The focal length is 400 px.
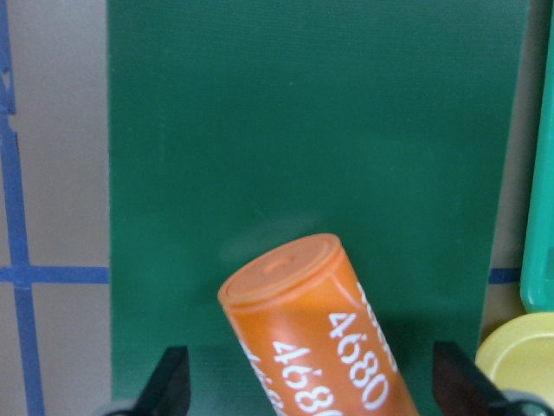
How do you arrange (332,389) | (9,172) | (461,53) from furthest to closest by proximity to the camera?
(9,172) → (461,53) → (332,389)

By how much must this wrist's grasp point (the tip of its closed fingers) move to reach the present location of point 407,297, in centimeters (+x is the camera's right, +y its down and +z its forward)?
(4.0, -2.2, 0.2)

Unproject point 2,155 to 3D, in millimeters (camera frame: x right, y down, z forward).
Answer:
(-148, -28, 214)

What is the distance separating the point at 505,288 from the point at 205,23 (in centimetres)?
21.5

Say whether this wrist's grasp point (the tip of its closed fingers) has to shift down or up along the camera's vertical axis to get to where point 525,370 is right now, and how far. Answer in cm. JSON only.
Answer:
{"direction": "down", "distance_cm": 4.2}

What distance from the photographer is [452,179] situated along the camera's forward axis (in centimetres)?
15.4

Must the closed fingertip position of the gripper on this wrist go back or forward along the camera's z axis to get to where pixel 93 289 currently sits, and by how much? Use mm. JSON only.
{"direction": "forward", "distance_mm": 69}

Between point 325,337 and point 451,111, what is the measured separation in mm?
94

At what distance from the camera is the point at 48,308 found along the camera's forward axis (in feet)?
0.755

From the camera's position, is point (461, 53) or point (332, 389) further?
point (461, 53)

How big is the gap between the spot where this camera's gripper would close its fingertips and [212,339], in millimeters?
39

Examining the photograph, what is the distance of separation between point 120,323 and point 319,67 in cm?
12.4

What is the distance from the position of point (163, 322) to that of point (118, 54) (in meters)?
0.102

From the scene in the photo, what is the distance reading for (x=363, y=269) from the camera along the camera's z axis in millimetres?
160

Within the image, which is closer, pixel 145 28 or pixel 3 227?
pixel 145 28

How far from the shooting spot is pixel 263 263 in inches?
5.84

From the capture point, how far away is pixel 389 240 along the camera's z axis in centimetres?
15.8

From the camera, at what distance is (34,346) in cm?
23.4

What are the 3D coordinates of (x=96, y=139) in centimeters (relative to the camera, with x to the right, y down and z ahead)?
(-9.7, -3.6, 21.5)

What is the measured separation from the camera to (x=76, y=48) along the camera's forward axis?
0.207 m

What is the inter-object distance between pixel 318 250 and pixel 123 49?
0.098m

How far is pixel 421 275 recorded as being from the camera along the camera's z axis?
161mm

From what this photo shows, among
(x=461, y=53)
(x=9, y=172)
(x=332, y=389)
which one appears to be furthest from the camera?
(x=9, y=172)

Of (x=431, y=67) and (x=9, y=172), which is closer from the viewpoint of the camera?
(x=431, y=67)

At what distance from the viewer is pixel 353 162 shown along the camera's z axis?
0.152 m

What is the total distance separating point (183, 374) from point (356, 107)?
113mm

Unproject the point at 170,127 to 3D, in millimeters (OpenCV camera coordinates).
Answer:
(-40, -29, 147)
